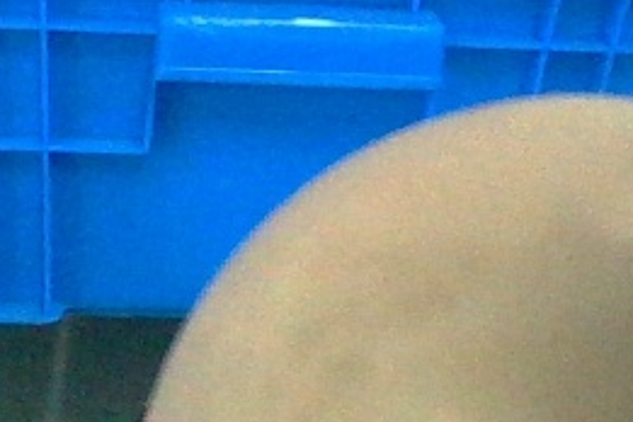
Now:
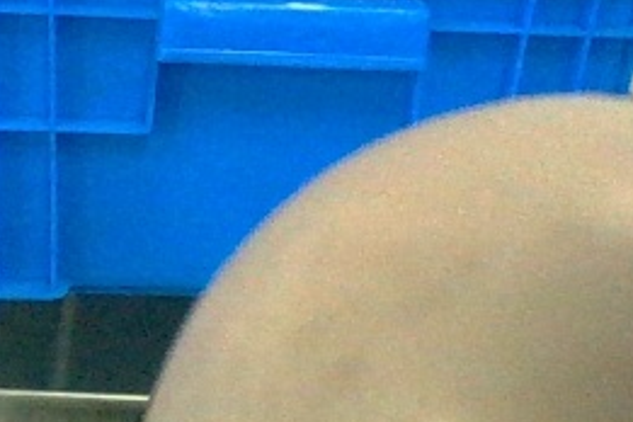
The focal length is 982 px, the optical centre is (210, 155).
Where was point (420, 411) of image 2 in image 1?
on the gripper
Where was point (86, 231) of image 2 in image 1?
[80, 253]
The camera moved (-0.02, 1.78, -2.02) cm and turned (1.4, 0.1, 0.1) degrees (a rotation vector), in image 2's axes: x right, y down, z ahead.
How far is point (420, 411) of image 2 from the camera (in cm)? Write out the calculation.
Same point in image 1: it moves with the camera, so can't triangulate
Depth ≈ 6.6 cm
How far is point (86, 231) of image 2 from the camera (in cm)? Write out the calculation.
Same point in image 1: (80, 253)
Lens distortion: small
Without the rotation = (80, 253) rotated by (-1.4, -0.1, -0.1) degrees = (78, 278)
Parallax in y = 278 - 231 = 47 px
Pixels from centre = 278 - 155 = 123 px
Depth = (focal length × move down - pixels from centre × move ahead) / parallax = (982 × 1.78 - 123 × (-2.02)) / 47 = (1747.96 - (-248.46)) / 47 = 1996.42 / 47 = 42.5 cm
